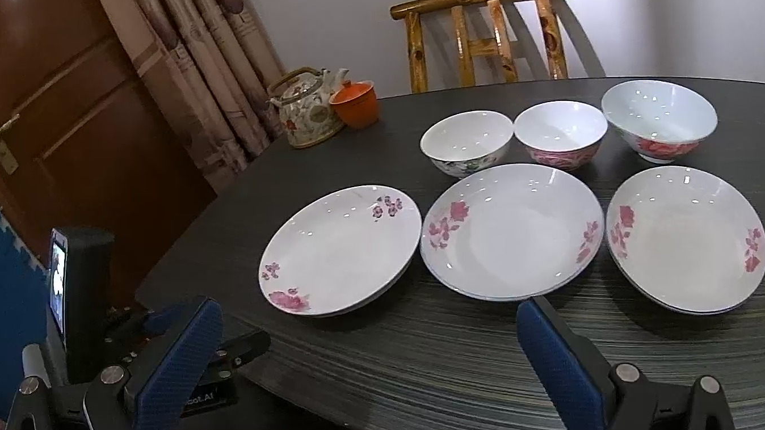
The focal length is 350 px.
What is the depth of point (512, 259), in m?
0.287
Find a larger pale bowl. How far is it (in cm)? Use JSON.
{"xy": [655, 219], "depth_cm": 24.4}
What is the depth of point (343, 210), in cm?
41.5
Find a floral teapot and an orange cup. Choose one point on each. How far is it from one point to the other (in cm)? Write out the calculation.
Floral teapot: pixel (302, 92), depth ≈ 61.7 cm
Orange cup: pixel (353, 102), depth ≈ 58.1 cm
Difference in the image plane ≈ 10.0 cm
Depth difference = 61.7 − 58.1 = 3.6 cm
Straight-line distance = √(difference in the image plane² + depth difference²) = √(10.0² + 3.6²) = 10.6 cm
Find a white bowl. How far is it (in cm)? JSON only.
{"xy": [466, 143], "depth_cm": 41.1}
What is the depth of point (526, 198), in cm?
32.6
